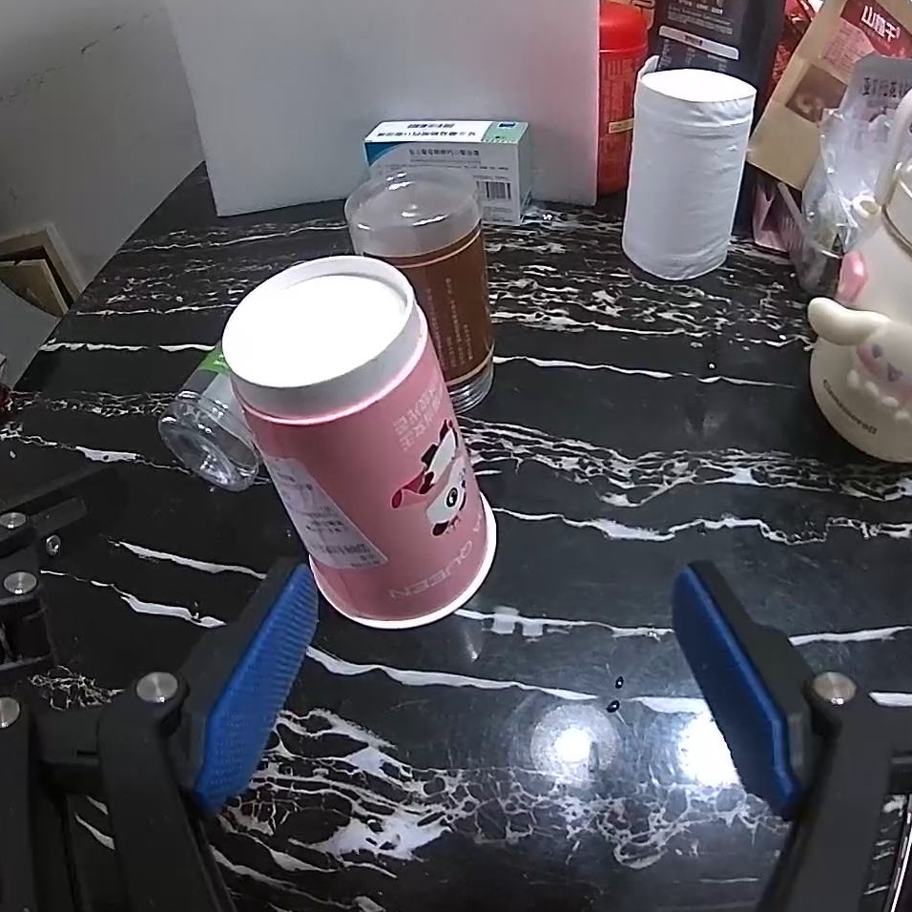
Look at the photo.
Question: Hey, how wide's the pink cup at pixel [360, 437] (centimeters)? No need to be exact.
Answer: 6 cm, roughly.

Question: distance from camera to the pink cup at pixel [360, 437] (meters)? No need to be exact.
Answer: It's 0.16 m away.

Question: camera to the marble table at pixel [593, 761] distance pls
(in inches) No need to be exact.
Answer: I'd estimate 8 in.

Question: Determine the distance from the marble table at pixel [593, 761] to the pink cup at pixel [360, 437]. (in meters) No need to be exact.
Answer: Estimated: 0.15 m.

